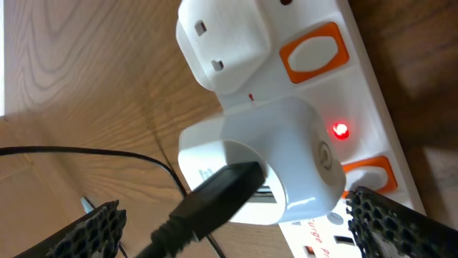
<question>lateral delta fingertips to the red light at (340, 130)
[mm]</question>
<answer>My estimate is 44 mm to the right.</answer>
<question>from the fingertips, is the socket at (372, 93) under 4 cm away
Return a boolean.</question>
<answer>false</answer>
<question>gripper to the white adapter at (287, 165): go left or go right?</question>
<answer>Right for the white adapter at (287, 165).</answer>
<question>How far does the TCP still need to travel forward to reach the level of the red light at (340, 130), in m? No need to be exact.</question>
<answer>About 0.01 m, forward only.</answer>
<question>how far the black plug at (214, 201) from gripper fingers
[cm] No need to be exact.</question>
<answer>roughly 4 cm</answer>
